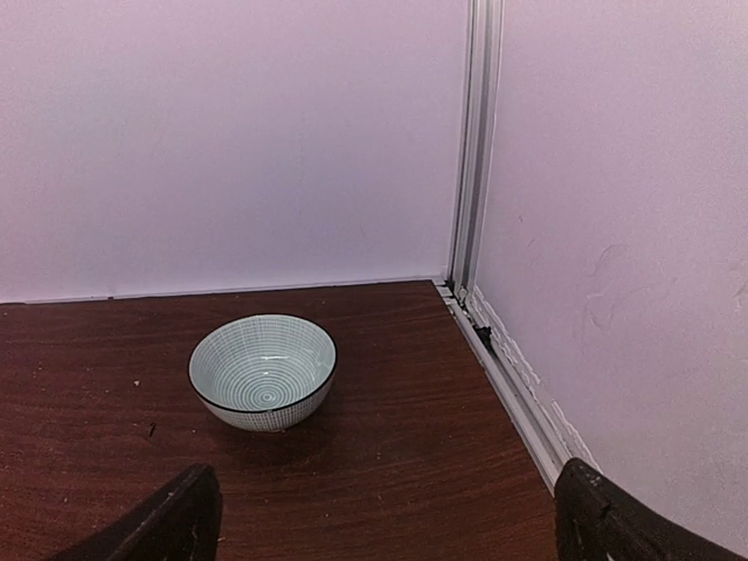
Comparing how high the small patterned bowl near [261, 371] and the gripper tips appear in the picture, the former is higher.
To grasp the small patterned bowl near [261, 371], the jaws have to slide left.
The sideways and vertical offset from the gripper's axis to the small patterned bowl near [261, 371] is 9.9 cm to the left and 10.5 cm down.
